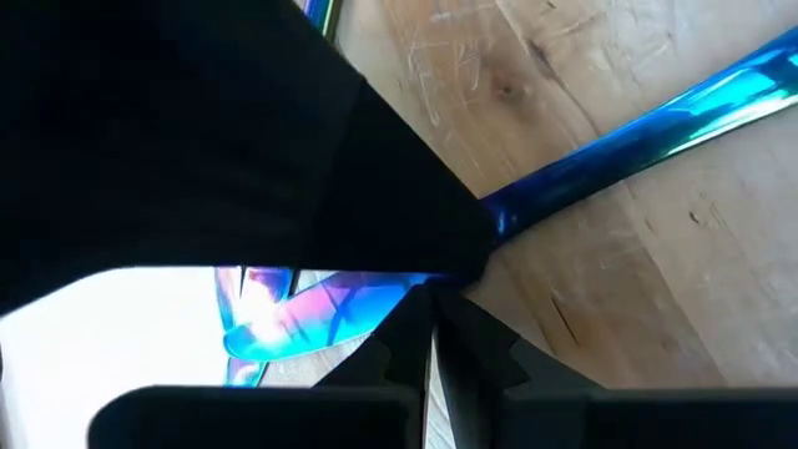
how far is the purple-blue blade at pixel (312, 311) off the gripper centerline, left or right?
left 0.036 m
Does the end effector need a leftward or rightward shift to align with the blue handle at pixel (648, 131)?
right
